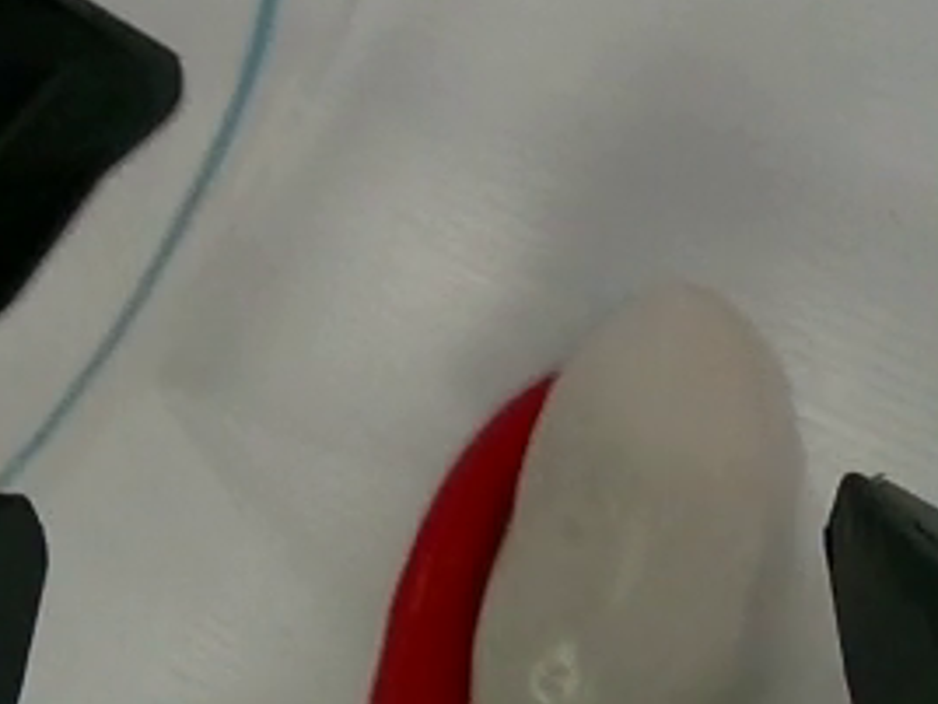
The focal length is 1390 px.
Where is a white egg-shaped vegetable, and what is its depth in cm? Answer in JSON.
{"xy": [656, 506], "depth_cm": 30.2}
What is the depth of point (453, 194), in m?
0.38
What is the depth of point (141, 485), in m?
0.40
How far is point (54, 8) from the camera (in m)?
0.22
